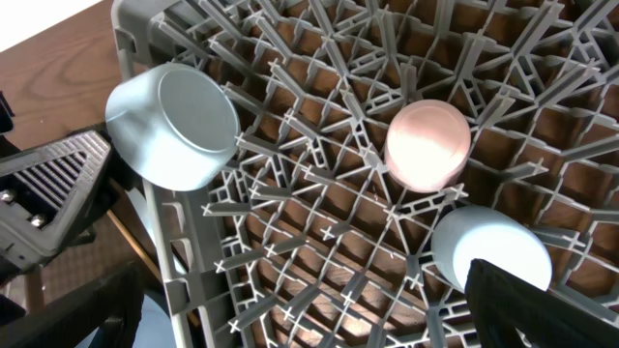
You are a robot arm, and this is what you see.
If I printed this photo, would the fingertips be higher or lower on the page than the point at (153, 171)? lower
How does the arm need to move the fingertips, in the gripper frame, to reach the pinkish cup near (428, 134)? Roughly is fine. right 86 mm / up 3 mm / forward 142 mm
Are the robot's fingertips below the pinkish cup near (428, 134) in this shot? yes
